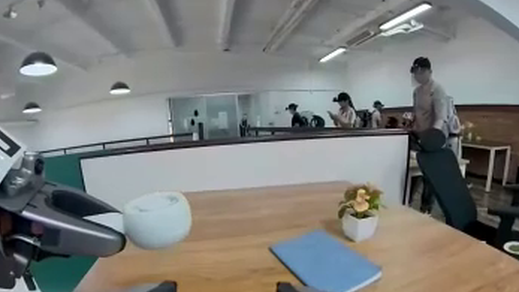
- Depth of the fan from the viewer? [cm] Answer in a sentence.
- It's 21.6 cm away.
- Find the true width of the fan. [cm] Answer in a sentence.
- I'd estimate 7.4 cm.
